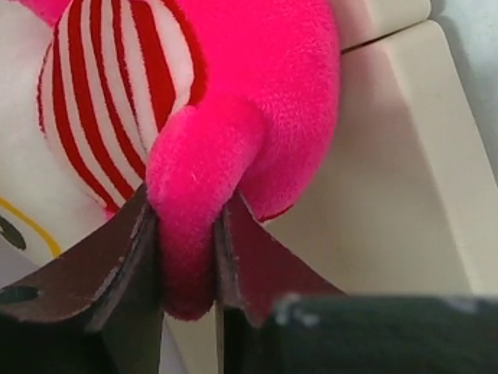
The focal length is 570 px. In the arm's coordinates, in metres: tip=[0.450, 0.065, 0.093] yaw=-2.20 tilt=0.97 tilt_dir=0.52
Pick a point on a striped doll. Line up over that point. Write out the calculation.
Striped doll: at (176, 15)
Where the gripper would land: (327, 129)
Gap right in the picture ≈ -0.010 m
Gap up in the picture ≈ 0.044 m
Picture right, in the arm's axes = (cos(yaw), sin(yaw)) = (cos(-2.20), sin(-2.20)) = (-0.589, -0.808)
Picture up, in the arm's axes = (-sin(yaw), cos(yaw)) = (0.808, -0.589)
Move = gap right × picture right + gap up × picture up = -0.010 × (-0.589, -0.808) + 0.044 × (0.808, -0.589) = (0.041, -0.018) m
Target = tip + move = (0.450, 0.065) + (0.041, -0.018) = (0.491, 0.047) m
Distance to move = √(0.041² + (-0.018)²) = 0.045 m
Lined up before the move (within 0.02 m)? 0.045 ≥ 0.02, so no
